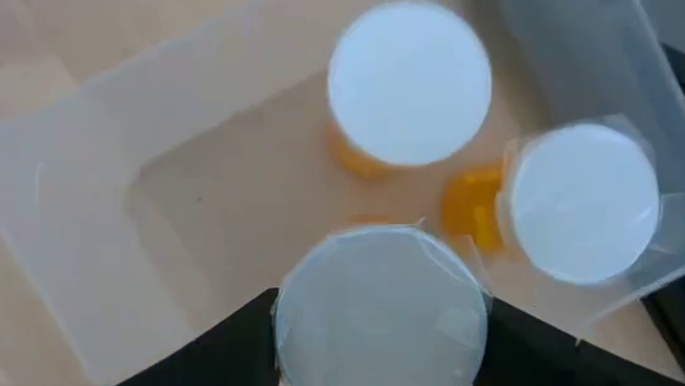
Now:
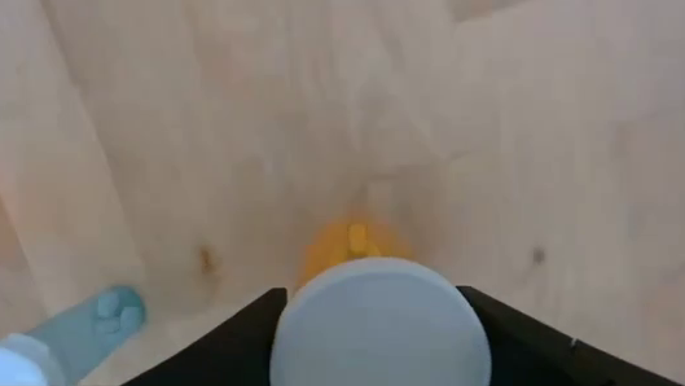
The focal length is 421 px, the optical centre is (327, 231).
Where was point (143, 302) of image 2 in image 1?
out of view
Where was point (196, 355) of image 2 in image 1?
on the gripper
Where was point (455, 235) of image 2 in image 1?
out of view
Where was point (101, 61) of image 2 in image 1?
out of view
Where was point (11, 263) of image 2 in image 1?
out of view
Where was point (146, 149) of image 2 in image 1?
out of view
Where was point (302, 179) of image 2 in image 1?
out of view
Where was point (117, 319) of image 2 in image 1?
out of view
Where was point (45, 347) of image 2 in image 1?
out of view
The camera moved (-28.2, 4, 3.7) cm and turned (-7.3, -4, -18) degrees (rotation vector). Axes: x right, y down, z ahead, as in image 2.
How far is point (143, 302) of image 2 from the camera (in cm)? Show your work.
Same point in image 1: out of view, so can't triangulate
Estimated depth ≈ 17.1 cm
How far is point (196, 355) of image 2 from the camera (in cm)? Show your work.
Same point in image 1: it moves with the camera, so can't triangulate
Estimated depth ≈ 6.8 cm
